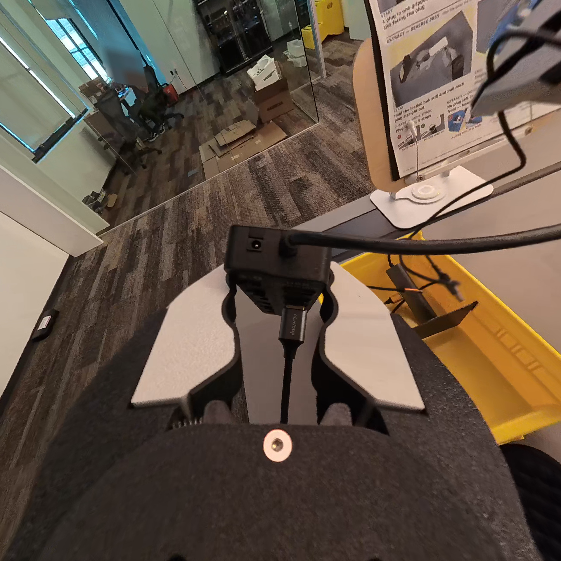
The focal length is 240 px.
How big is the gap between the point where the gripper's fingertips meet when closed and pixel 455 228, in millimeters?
533

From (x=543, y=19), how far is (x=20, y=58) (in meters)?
5.780

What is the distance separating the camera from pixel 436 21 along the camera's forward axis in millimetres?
338

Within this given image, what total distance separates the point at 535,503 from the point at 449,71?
0.585 m

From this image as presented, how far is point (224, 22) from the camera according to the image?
15.453 ft

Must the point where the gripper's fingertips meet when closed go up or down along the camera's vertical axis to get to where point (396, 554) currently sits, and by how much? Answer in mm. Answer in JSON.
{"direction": "down", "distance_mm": 51}

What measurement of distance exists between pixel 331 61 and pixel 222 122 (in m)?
1.869

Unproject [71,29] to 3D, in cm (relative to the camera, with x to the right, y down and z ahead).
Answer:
(-396.4, -476.2, 446.3)

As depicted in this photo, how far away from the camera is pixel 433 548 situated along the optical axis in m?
0.038

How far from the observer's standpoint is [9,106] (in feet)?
9.484

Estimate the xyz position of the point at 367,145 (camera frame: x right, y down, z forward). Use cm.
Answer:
(15.3, -23.6, 41.2)

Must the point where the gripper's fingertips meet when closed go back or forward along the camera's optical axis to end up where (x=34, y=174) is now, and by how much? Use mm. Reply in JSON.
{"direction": "forward", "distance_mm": 2226}

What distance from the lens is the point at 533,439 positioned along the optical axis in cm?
30.2

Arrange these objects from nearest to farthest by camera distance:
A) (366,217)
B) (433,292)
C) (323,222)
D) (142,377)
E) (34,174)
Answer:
(142,377), (433,292), (366,217), (323,222), (34,174)

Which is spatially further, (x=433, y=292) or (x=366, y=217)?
(x=366, y=217)

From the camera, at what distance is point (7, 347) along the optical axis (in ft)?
6.163

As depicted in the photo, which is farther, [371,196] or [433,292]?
[371,196]

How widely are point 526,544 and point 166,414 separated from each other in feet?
0.242

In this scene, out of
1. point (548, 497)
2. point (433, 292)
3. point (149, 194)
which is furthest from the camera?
point (149, 194)

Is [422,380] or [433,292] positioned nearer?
[422,380]

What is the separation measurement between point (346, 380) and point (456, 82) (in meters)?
0.533

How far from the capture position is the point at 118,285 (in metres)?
2.140

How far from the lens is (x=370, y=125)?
397 mm

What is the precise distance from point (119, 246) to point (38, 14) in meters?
4.989

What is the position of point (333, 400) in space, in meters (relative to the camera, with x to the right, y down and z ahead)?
(0.016, 0.037, 0.072)

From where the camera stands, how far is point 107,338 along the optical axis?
177.9 cm

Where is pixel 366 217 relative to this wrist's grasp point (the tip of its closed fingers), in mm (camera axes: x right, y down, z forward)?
(222, -153, 462)
